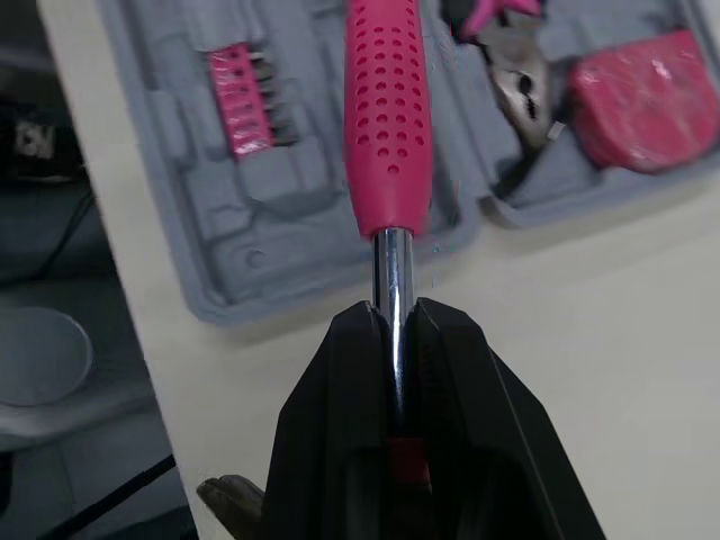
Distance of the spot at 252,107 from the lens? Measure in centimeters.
around 17.5 cm

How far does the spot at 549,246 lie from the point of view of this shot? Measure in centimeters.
around 19.7 cm

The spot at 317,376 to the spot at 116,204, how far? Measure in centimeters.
around 15.8 cm

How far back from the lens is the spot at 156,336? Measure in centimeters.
around 18.3 cm

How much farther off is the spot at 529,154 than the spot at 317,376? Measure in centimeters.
around 11.2 cm

